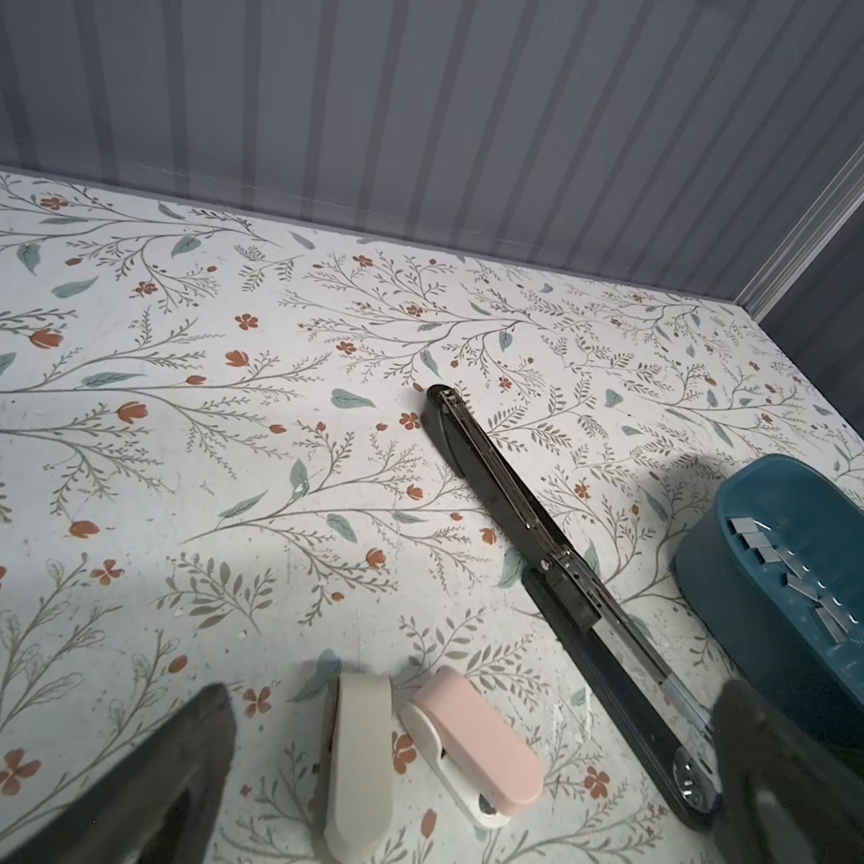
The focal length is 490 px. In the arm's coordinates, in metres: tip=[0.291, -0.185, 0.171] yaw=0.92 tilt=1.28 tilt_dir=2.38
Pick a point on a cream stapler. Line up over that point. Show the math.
Cream stapler: pixel (357, 754)
Spot straight below the gripper: (357, 829)
Gap right in the image: about -0.002 m
Gap up in the image: about 0.022 m
Image right, in the arm's axes = (cos(yaw), sin(yaw)) = (cos(0.92), sin(0.92)) = (0.606, 0.796)
Image up, in the arm's axes = (-sin(yaw), cos(yaw)) = (-0.796, 0.606)
Move = gap right * image right + gap up * image up = -0.002 * (0.606, 0.796) + 0.022 * (-0.796, 0.606) = (-0.019, 0.012) m
Target = tip + move = (0.291, -0.185) + (-0.019, 0.012) = (0.272, -0.173) m
Distance to move = sqrt((-0.019)^2 + 0.012^2) = 0.022 m
Lined up before the move (within 0.02 m)? 0.022 >= 0.02, so no
